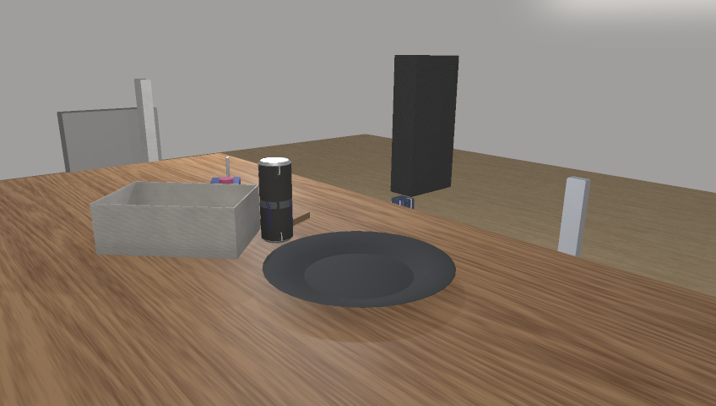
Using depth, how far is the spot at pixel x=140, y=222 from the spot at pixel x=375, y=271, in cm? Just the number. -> 35.9
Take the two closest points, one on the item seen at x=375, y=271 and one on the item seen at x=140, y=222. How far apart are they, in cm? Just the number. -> 6.0
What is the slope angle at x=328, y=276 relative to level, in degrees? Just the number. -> 0
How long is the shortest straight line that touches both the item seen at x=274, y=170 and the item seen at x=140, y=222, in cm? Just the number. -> 1.4
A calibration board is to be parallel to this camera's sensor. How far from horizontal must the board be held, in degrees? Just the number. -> 74
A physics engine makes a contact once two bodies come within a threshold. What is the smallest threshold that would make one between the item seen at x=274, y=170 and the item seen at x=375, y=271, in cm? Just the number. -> 4.5
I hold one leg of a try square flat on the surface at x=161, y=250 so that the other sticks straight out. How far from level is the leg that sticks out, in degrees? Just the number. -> 0
